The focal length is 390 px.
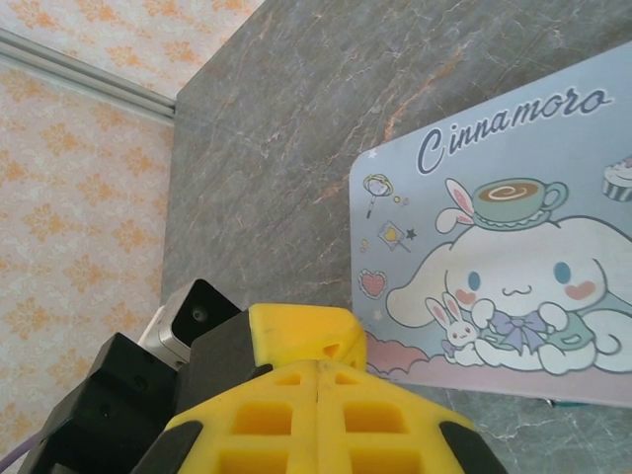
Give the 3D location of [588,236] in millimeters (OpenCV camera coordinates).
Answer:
(99, 1, 141)

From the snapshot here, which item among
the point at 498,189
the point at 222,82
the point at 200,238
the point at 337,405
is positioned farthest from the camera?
the point at 222,82

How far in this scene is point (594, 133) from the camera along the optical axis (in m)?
0.144

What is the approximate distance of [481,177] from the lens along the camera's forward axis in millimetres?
175

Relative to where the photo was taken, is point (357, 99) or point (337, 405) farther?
point (357, 99)

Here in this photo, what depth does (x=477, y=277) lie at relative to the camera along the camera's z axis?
169 millimetres

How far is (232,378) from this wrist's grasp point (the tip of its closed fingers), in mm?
39

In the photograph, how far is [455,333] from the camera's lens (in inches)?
6.77

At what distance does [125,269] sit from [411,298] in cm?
58.8

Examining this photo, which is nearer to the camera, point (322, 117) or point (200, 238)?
point (322, 117)

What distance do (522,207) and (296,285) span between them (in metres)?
0.244

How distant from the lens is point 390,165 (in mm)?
214

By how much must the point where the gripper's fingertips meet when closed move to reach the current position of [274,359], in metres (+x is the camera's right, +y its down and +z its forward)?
(-0.014, 0.003, 0.023)

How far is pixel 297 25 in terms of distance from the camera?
0.447m

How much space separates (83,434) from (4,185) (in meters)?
0.598

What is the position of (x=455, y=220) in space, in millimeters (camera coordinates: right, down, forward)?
(64, -6, 181)

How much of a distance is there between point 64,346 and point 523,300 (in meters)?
0.631

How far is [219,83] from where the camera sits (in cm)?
57.6

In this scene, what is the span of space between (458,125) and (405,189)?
0.132 feet

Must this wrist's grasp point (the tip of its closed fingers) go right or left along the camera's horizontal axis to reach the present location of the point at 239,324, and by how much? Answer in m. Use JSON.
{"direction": "left", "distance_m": 0.029}

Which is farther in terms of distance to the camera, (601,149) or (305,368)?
(601,149)

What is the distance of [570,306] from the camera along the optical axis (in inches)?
5.58

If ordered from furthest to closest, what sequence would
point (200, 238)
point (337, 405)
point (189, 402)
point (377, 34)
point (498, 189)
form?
point (200, 238) > point (377, 34) > point (498, 189) > point (189, 402) > point (337, 405)

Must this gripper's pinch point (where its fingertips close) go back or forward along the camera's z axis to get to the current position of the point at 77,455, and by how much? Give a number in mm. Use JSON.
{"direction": "forward", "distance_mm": 29}

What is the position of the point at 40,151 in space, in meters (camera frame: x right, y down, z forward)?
(-0.437, -0.129, 0.599)

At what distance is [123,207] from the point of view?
66.6 centimetres

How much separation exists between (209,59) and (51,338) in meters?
0.486
